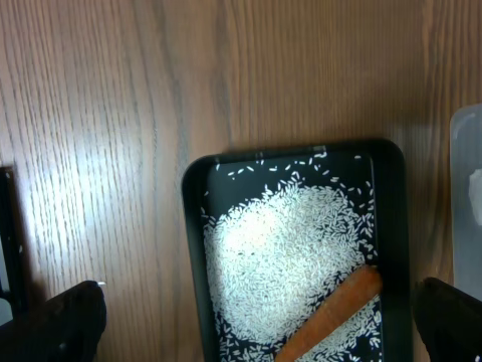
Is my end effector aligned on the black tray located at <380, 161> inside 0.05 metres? No
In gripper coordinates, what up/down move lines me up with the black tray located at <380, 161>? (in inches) Down by 1.7 inches
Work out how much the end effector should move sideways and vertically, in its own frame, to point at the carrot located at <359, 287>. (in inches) Right by 3.7 inches and down by 5.7 inches
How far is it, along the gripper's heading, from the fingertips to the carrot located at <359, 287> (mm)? 155 millimetres
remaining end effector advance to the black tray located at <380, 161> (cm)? 21.0 centimetres
